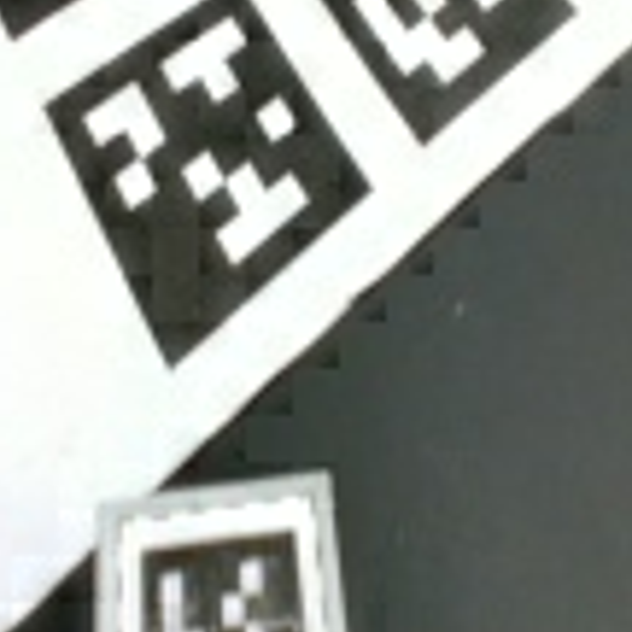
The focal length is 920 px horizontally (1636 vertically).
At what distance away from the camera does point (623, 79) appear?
0.680 ft

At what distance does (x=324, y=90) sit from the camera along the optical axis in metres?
0.20

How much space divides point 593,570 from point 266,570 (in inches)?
2.62

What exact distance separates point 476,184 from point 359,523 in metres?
0.06

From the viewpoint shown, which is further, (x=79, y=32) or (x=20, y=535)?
(x=79, y=32)

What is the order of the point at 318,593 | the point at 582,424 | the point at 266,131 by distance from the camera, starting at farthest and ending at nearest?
1. the point at 266,131
2. the point at 582,424
3. the point at 318,593

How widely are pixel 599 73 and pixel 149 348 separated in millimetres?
107

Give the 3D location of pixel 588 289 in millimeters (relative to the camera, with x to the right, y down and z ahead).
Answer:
(53, -3, 182)

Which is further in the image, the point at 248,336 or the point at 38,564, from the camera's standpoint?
the point at 248,336

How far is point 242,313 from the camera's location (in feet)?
0.56

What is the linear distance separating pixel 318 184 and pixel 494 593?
6.1 centimetres

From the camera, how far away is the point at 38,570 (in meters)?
0.15

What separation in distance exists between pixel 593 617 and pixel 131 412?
8.1 centimetres

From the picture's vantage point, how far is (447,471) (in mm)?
162

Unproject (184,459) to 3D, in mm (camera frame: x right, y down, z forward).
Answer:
(-23, 14, 158)

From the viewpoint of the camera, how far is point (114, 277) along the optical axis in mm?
173

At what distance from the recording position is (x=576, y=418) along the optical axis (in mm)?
169

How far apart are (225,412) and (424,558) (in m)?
0.04

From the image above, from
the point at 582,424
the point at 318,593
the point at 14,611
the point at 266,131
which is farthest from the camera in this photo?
the point at 266,131

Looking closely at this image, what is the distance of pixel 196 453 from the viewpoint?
159 millimetres

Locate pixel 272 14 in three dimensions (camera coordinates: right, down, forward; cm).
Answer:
(-1.0, -3.7, 20.7)

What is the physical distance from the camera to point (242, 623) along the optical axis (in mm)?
113

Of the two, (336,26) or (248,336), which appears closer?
(248,336)
